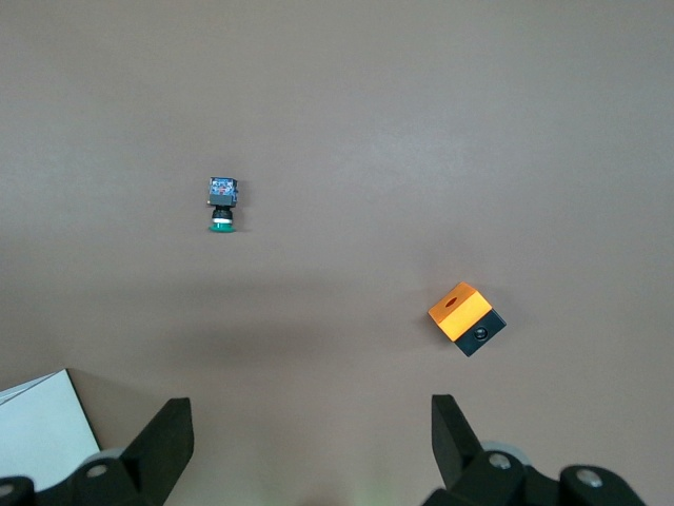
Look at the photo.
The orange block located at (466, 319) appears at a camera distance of 56.2 cm.
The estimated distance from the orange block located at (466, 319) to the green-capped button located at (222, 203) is 38.5 cm.
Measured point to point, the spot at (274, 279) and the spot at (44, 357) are 40.2 cm apart.
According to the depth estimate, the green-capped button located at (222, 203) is 59.9 cm from the camera.
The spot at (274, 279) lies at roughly 63.8 cm from the camera.
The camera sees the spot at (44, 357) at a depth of 66.0 cm.
